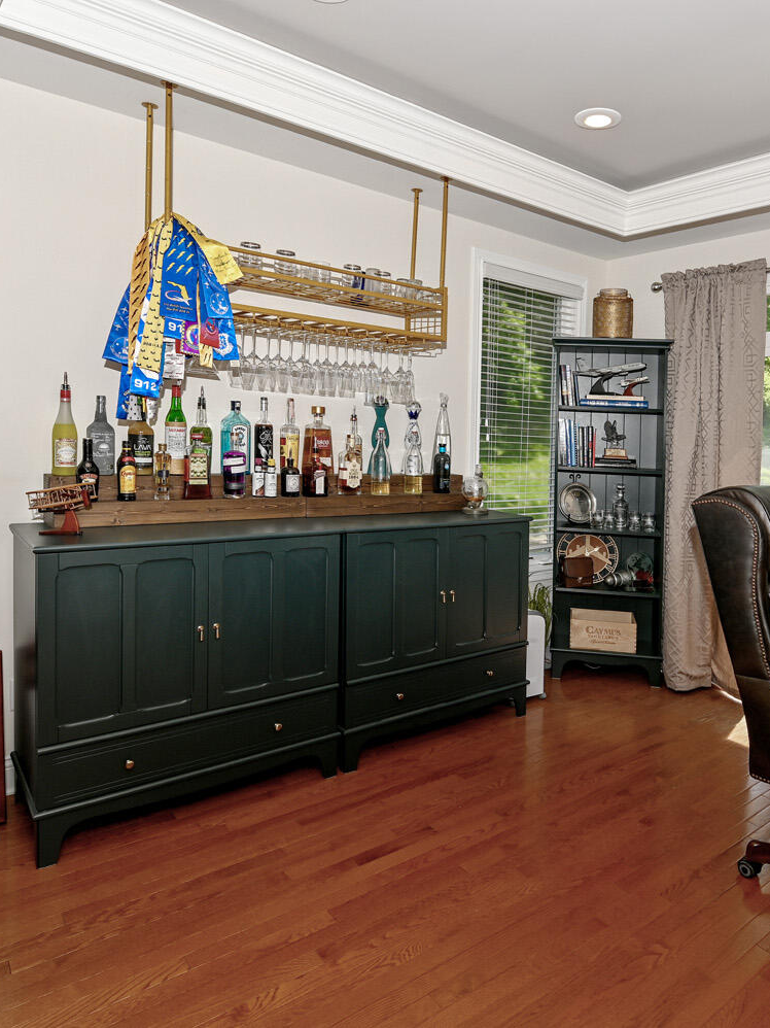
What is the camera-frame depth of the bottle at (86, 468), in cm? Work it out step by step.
Edge pixels: (83, 440), (96, 501)
Actual size across the line of sight ≈ 21.4 cm
Size in the image = √((96 - 83)² + (501 - 440)²) = 62 px
Focal length ≈ 640 px
Distance = focal length × actual size / size in the image = 640 × 21.4 / 62 = 220.9 cm
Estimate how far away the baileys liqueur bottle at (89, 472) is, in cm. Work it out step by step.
Edge pixels: (84, 439), (96, 501)
Actual size across the line of sight ≈ 21.5 cm
Size in the image = √((96 - 84)² + (501 - 439)²) = 63 px
Distance = focal length × actual size / size in the image = 640 × 21.5 / 63 = 218.4 cm
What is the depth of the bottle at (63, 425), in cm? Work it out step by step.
Edge pixels: (64, 371), (62, 476)
Actual size across the line of sight ≈ 36.0 cm
Size in the image = √((64 - 62)² + (476 - 371)²) = 105 px
Distance = focal length × actual size / size in the image = 640 × 36.0 / 105 = 219.4 cm
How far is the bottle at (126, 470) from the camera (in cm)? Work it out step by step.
Edge pixels: (127, 441), (126, 501)
Actual size across the line of sight ≈ 20.4 cm
Size in the image = √((127 - 126)² + (501 - 441)²) = 60 px
Distance = focal length × actual size / size in the image = 640 × 20.4 / 60 = 217.6 cm
